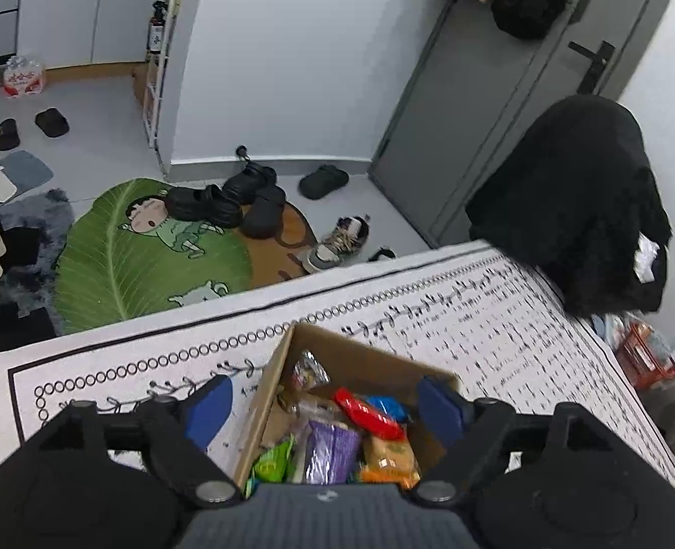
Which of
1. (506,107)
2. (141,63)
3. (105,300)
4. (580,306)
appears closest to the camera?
(580,306)

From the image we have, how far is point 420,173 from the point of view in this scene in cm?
148.0

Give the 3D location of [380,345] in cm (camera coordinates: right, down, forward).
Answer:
(4.9, 8.2, 42.6)

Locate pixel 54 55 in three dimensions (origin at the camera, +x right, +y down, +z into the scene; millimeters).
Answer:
(-1585, -1277, 1403)

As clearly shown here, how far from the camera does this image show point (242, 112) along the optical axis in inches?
46.65

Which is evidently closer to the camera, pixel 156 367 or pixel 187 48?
pixel 156 367

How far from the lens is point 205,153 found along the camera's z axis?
1.236 meters

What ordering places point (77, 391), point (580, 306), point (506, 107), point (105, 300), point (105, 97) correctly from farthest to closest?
point (105, 97), point (506, 107), point (105, 300), point (580, 306), point (77, 391)

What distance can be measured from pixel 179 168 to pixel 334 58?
676 mm

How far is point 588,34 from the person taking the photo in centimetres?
79.1

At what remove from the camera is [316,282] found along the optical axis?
0.463 meters

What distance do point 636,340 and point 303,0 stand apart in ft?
4.196

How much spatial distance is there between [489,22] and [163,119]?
1239 mm

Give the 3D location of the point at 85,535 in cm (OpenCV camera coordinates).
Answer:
(-3.9, 4.0, 3.8)

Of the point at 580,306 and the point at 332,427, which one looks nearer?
the point at 332,427

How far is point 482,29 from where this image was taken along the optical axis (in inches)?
43.25

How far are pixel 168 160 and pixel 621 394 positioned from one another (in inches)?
56.68

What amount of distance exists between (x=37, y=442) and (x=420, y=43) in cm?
162.3

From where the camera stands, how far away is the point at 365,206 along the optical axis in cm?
153.0

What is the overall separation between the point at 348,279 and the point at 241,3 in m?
0.955

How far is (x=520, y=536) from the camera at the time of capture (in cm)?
4.3

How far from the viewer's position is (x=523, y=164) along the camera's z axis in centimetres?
68.3

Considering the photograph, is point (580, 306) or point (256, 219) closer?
point (580, 306)
